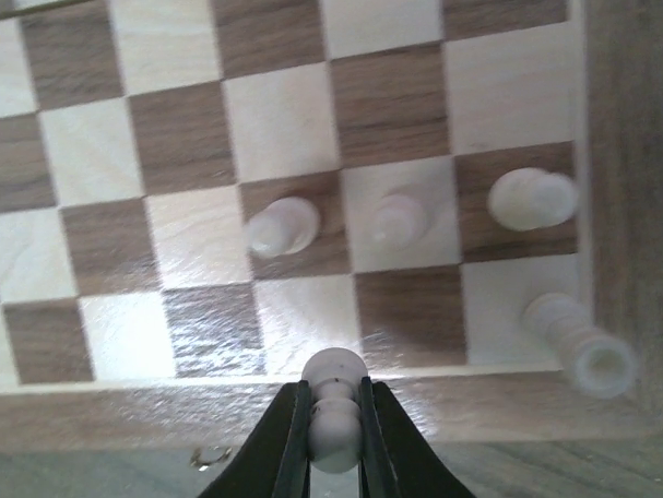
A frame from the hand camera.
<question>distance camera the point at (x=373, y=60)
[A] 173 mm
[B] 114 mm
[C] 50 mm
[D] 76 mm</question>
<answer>[B]</answer>
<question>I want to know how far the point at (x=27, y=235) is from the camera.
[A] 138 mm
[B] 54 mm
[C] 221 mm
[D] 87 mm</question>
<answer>[A]</answer>
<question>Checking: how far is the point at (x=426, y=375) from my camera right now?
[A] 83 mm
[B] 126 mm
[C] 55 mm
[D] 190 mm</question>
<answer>[B]</answer>
